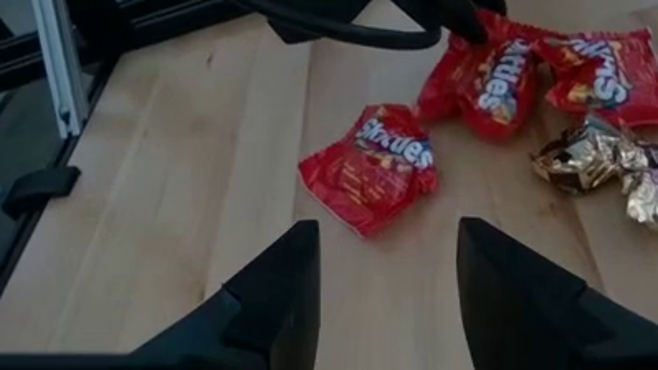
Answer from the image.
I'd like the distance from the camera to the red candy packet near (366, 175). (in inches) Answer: About 11 in.
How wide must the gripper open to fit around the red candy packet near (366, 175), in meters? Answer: About 0.06 m.
